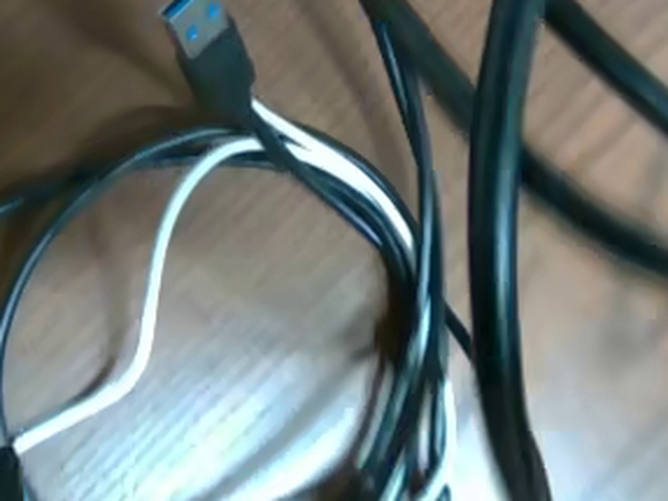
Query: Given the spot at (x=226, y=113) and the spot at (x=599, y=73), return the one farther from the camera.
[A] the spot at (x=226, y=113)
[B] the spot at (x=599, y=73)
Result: B
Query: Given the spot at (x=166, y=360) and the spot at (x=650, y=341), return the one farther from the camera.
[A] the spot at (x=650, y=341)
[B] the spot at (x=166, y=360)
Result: A
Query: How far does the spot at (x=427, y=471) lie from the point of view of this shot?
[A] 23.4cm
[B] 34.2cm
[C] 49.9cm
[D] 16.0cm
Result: A
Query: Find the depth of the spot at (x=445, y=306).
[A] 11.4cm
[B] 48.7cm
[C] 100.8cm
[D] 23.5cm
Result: D
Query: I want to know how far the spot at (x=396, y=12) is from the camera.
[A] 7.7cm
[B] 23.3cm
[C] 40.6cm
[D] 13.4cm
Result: B
